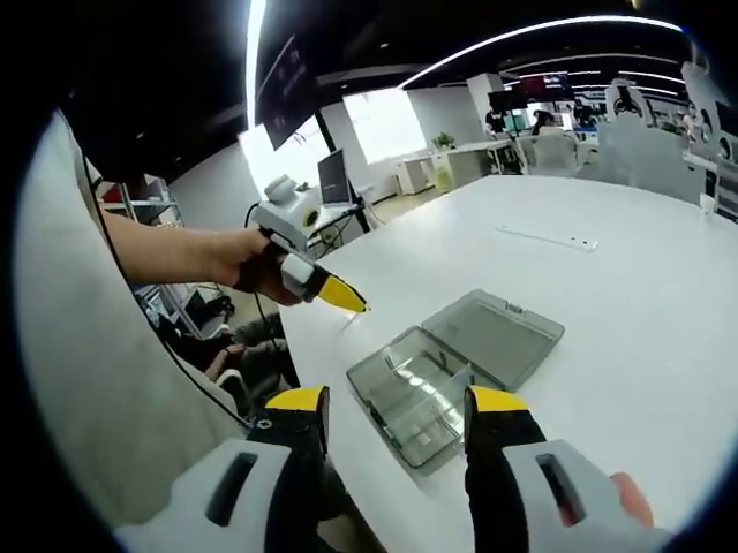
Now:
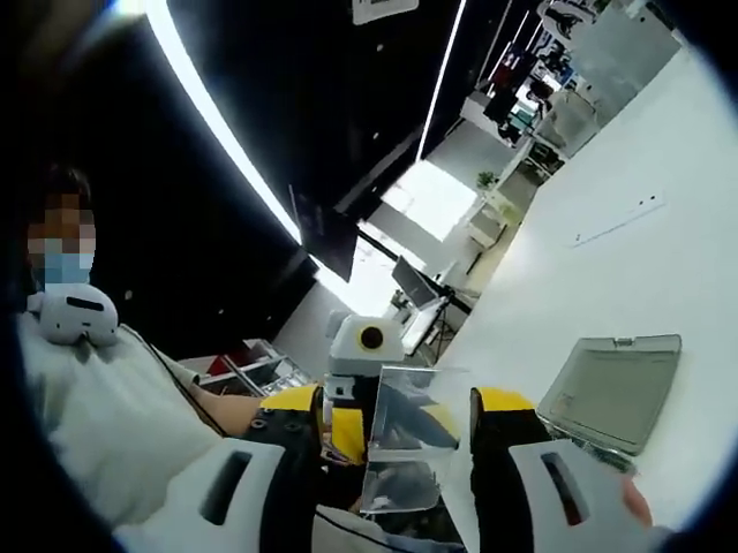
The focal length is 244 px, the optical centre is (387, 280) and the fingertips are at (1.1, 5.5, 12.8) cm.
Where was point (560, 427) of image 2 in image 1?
[443, 346]
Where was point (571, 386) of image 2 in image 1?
[457, 320]
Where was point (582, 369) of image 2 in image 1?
[470, 312]
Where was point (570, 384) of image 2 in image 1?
[456, 318]
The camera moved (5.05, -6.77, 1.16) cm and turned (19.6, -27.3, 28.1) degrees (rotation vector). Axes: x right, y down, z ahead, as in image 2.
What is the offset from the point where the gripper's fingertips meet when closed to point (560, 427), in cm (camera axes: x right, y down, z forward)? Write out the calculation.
Match in image 1: (443, 346)
Lens distortion: too large to triangulate
Estimated depth ≈ 17.5 cm
Right of the camera ≈ 18.6 cm
Down from the camera ≈ 15.9 cm
From the fingertips = (right, down, depth) − fingertips = (18.6, 15.9, 17.5) − (1.1, 5.5, 12.8) = (17.5, 10.4, 4.7) cm
Between the fingers? no
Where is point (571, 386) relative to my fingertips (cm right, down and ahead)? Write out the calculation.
Match in image 1: (457, 320)
Lens distortion: too large to triangulate
Estimated depth ≈ 21.5 cm
Right of the camera ≈ 22.6 cm
Down from the camera ≈ 13.1 cm
From the fingertips = (right, down, depth) − fingertips = (22.6, 13.1, 21.5) − (1.1, 5.5, 12.8) = (21.5, 7.6, 8.7) cm
Between the fingers? no
